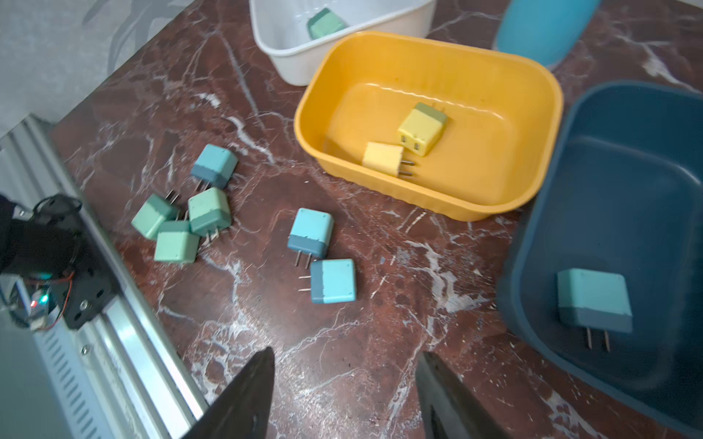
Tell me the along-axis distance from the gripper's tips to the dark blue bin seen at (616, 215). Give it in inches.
Roughly 6.4 in
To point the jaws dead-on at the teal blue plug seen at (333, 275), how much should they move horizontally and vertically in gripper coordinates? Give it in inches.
Left 0.5 in, down 2.8 in
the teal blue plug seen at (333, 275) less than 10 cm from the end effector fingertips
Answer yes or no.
No
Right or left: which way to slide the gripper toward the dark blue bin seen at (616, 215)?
Right
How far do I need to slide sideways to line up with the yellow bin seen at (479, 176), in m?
Right 0.154 m
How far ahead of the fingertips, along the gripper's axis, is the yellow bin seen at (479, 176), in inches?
Roughly 8.3 in
